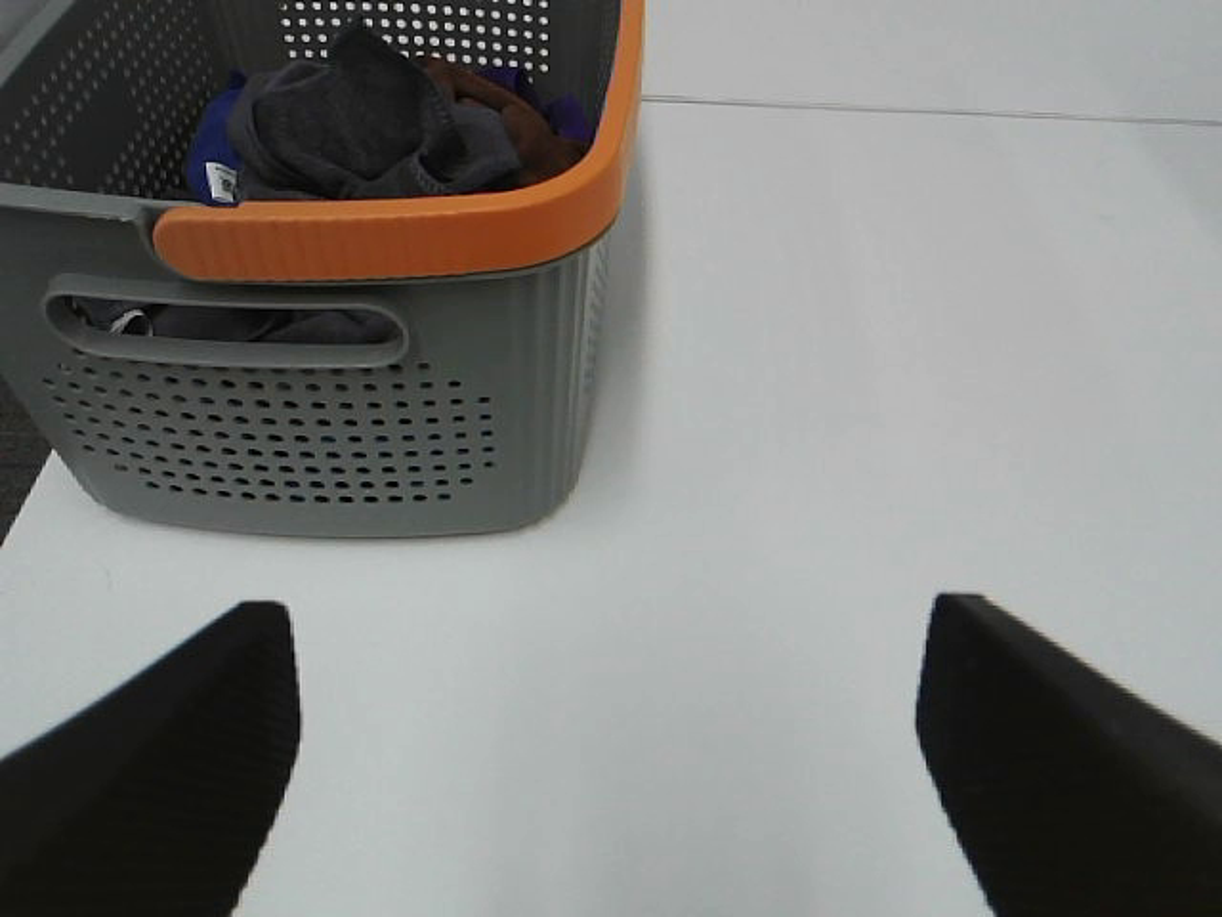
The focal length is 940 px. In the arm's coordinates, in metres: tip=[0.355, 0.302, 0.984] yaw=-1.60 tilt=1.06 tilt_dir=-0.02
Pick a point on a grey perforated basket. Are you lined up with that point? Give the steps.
Grey perforated basket: pixel (443, 428)
Spot straight below the gripper: below the image
Gap right in the image ≈ -0.060 m
Gap up in the image ≈ 0.180 m
Image right, in the arm's axes = (cos(yaw), sin(yaw)) = (cos(-1.60), sin(-1.60)) = (-0.029, -1.000)
Image up, in the arm's axes = (-sin(yaw), cos(yaw)) = (1.000, -0.029)
Move = gap right × image right + gap up × image up = -0.060 × (-0.029, -1.000) + 0.180 × (1.000, -0.029) = (0.182, 0.055) m
New position = tip + move = (0.355, 0.302) + (0.182, 0.055) = (0.537, 0.357) m
Length of the move = √(0.182² + 0.055²) = 0.190 m
Lined up (within 0.02 m)? 0.190 ≥ 0.02, so no
